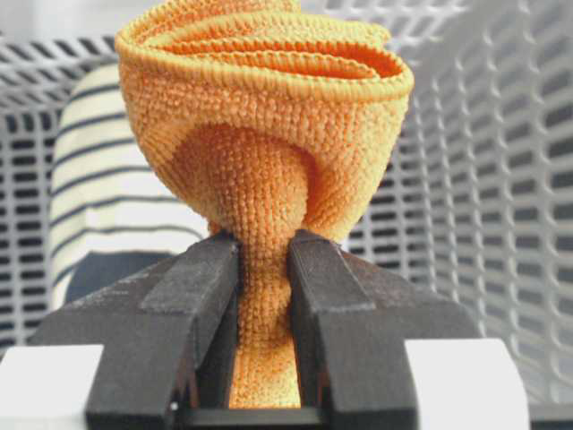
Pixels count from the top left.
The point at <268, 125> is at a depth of 4.9 in.
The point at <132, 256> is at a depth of 15.1 in.
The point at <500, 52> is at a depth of 13.1 in.
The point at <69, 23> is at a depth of 13.1 in.
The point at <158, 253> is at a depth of 14.8 in.
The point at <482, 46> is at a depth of 13.5 in.
